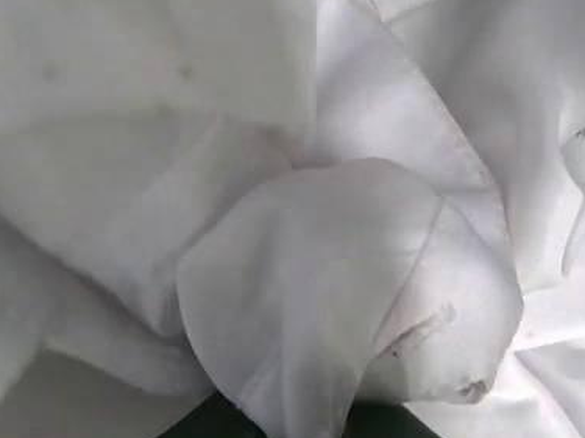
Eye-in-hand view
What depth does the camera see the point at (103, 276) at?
That's 4.7 inches.
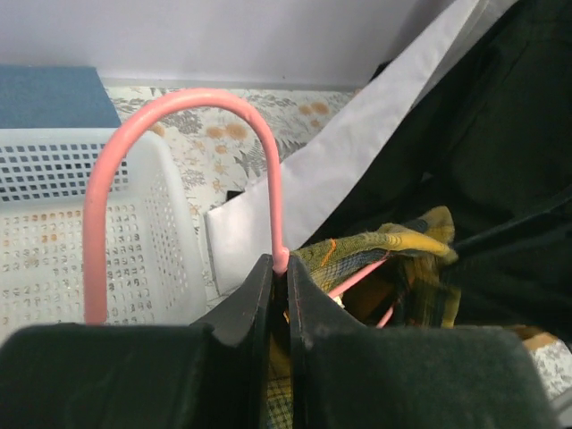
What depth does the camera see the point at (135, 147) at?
That's 17.2 inches.
